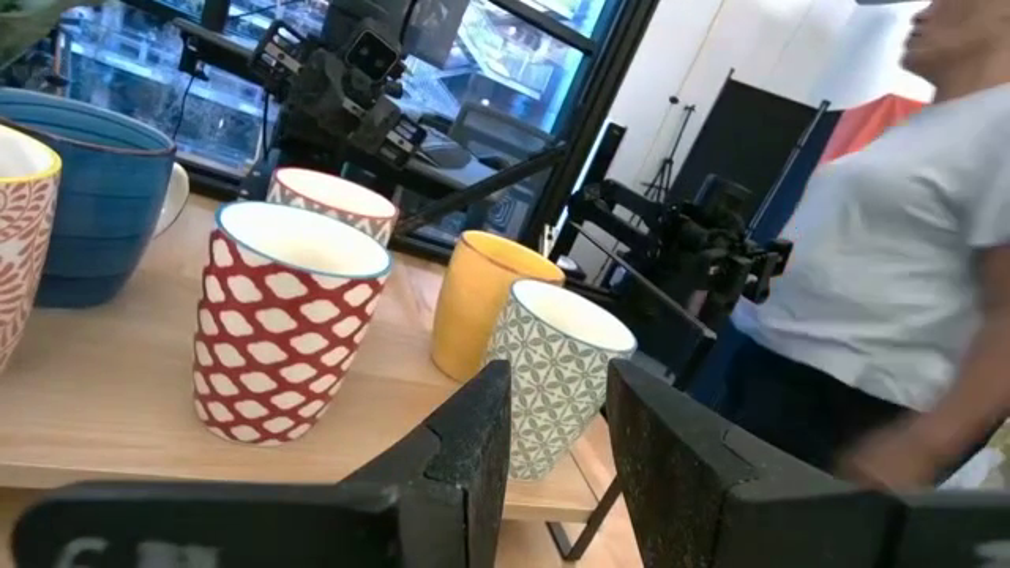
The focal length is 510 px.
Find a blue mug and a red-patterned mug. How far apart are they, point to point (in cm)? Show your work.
Blue mug: pixel (123, 186), depth ≈ 27.4 cm
Red-patterned mug: pixel (295, 270), depth ≈ 21.3 cm
Difference across the image ≈ 12.9 cm
Depth difference = 27.4 − 21.3 = 6.1 cm
Straight-line distance = √(difference across the image² + depth difference²) = √(12.9² + 6.1²) = 14.3 cm
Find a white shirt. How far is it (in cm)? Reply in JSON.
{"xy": [871, 316], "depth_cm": 76.4}
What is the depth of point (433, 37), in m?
1.378
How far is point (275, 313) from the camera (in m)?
0.220
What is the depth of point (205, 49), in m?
1.121
